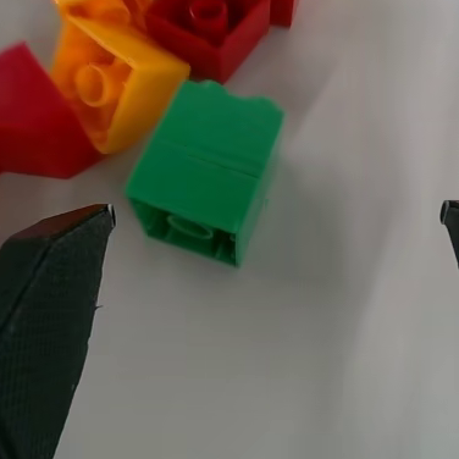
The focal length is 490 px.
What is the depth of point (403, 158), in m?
0.163
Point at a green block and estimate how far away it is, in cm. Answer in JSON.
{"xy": [198, 184], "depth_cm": 12.7}
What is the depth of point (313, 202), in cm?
15.6
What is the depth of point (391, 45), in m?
0.184
